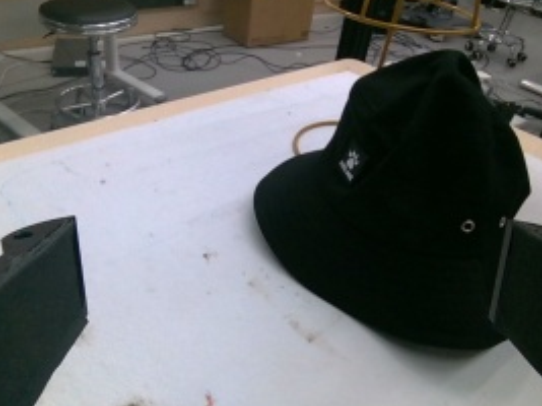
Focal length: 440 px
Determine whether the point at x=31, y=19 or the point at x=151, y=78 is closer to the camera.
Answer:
point at x=31, y=19
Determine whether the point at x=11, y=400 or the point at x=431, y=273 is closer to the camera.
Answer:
point at x=11, y=400
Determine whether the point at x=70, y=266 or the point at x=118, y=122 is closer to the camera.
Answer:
point at x=70, y=266
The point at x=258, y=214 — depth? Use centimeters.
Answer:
43.8
